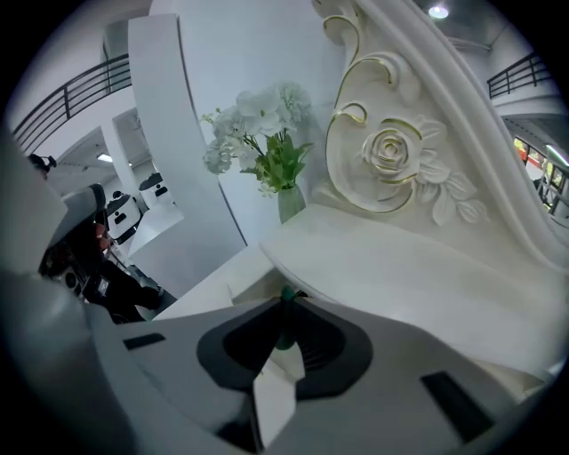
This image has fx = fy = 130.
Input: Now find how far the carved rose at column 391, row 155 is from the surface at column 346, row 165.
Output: 6.3 centimetres.
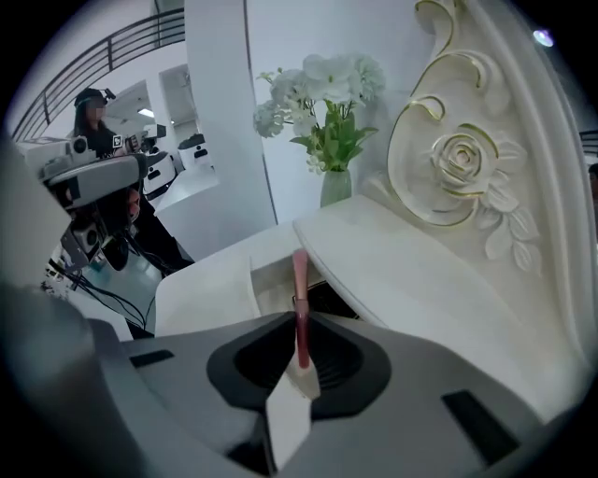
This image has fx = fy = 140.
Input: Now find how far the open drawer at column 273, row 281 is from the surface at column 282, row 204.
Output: 56.9 centimetres.
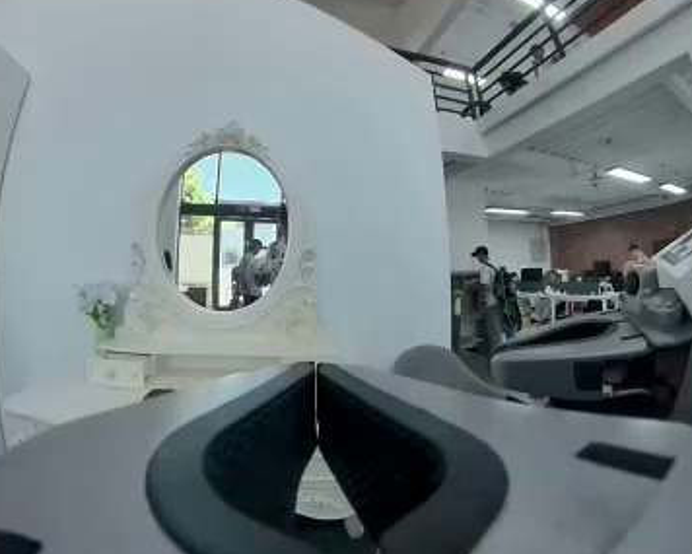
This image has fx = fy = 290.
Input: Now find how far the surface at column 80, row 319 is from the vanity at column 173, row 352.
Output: 43.4 centimetres.
